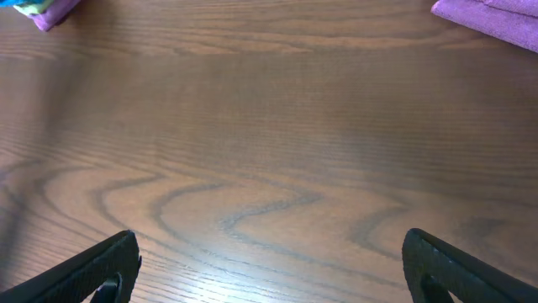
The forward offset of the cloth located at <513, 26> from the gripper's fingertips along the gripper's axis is 0.220m.
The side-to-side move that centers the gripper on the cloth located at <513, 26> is 0.239m to the right.
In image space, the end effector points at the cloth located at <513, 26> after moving up.
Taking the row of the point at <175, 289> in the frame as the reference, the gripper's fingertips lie above it.
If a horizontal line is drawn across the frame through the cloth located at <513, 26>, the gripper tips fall below it.
